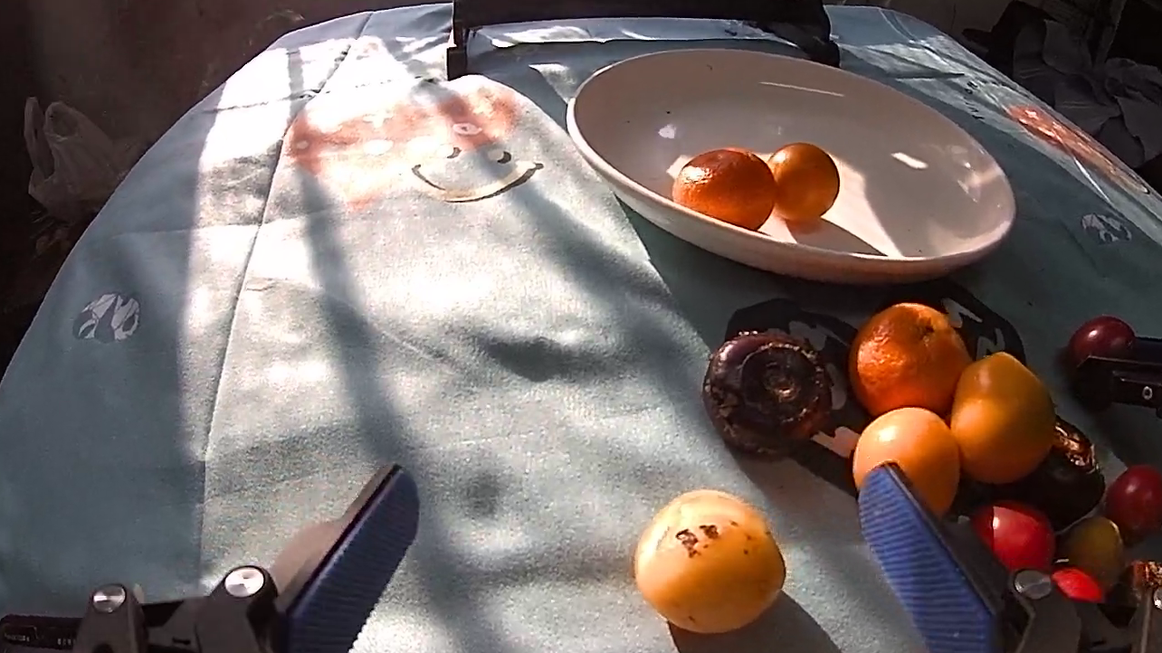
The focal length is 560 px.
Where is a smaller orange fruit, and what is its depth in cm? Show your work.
Position in the image: (726, 185)
Endpoints: (683, 167), (775, 199)
Span in the image = √((775 − 683)² + (199 − 167)²) = 97 px
True span ≈ 4.1 cm
Distance = focal length × true span ÷ span in the image = 560 × 4.1 ÷ 97 = 23.7 cm
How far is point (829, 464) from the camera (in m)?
0.17
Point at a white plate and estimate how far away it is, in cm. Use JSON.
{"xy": [921, 206], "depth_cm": 28.5}
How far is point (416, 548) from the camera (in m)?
0.14
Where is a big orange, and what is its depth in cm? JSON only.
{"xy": [1002, 414], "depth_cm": 13.9}
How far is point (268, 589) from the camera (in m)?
0.06
